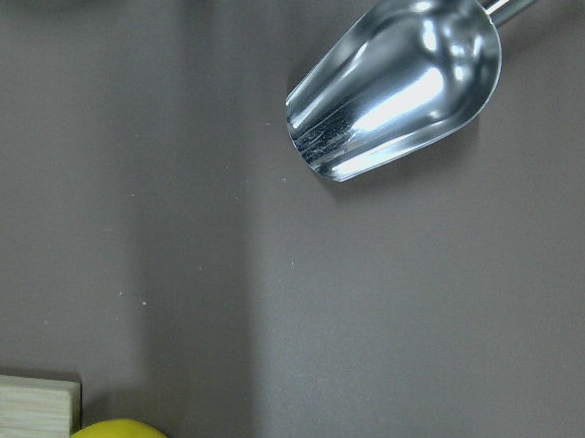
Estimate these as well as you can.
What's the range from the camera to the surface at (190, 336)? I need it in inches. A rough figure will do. 14 inches
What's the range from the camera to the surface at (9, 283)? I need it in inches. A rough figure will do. 14 inches
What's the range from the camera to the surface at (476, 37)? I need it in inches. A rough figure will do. 11 inches
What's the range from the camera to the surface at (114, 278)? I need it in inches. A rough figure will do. 14 inches
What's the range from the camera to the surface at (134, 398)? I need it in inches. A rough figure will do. 14 inches
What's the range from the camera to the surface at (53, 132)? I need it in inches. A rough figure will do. 14 inches
